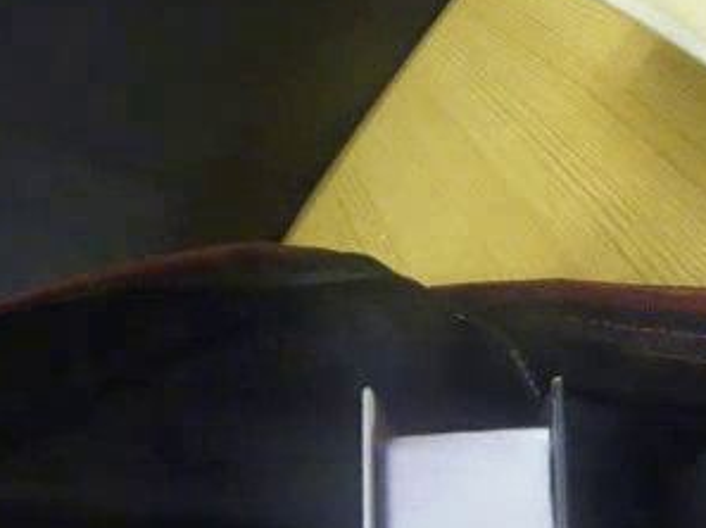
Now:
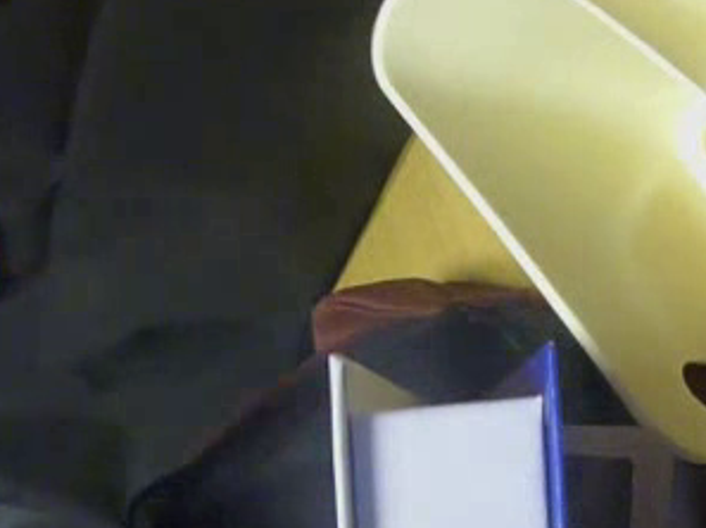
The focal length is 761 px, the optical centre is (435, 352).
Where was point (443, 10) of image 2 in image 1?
out of view
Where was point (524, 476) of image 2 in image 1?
moved
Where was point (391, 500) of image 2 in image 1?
moved
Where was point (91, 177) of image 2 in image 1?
out of view
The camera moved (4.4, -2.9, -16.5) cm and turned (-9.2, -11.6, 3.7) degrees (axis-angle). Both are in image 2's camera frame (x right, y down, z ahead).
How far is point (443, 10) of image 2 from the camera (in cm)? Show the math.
Same point in image 1: out of view, so can't triangulate
Depth ≈ 29.0 cm
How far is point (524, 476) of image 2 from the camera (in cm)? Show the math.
Same point in image 1: it moved, so can't triangulate
Depth ≈ 10.9 cm
